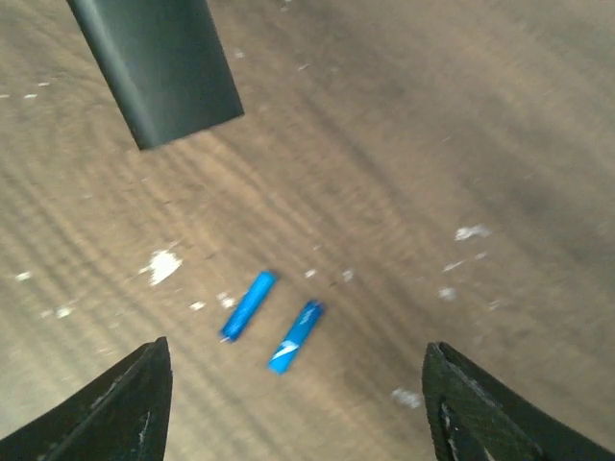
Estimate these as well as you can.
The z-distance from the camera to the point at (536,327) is 23cm.
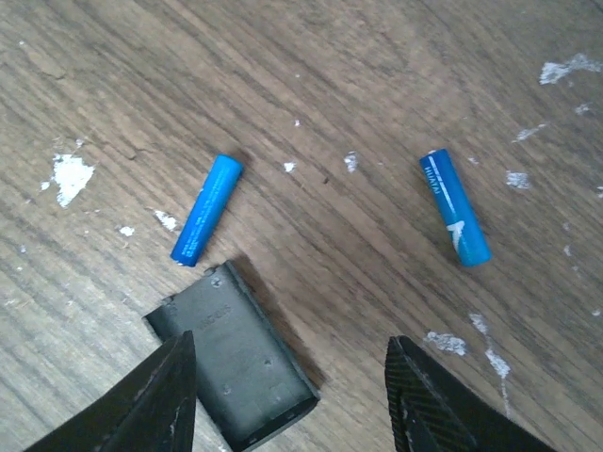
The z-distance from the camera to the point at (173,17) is 15cm.
